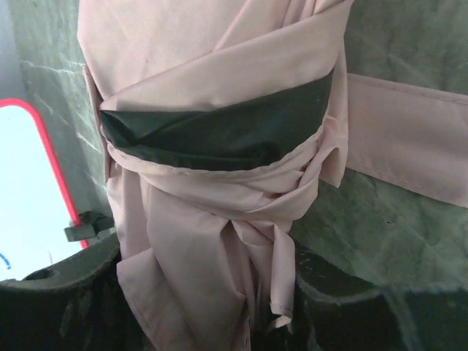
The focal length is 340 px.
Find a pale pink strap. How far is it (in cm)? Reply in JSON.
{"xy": [457, 147], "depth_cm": 8.7}
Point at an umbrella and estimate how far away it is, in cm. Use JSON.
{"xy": [216, 74], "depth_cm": 6.8}
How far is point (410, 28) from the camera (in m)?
0.09
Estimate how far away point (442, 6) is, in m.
0.08
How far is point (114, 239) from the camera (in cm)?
10.1
